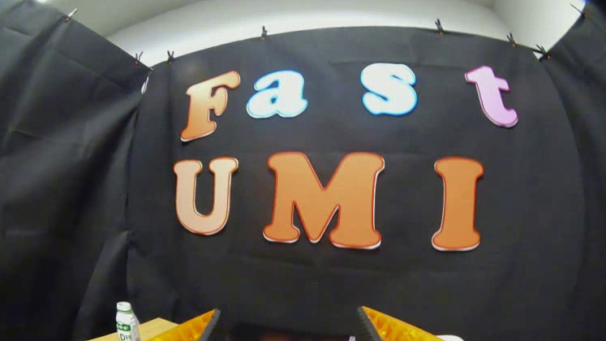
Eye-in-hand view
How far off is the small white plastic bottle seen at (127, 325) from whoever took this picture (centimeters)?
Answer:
Approx. 37.4 centimeters.
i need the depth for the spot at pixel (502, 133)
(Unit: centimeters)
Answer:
Approx. 65.2 centimeters.
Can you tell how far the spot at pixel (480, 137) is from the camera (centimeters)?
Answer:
Approx. 66.7 centimeters.
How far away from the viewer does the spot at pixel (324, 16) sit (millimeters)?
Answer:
Approx. 1153 millimeters.
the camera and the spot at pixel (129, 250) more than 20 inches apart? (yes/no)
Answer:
Yes.
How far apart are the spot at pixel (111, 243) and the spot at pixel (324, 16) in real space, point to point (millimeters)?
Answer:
Approx. 1530 millimeters.
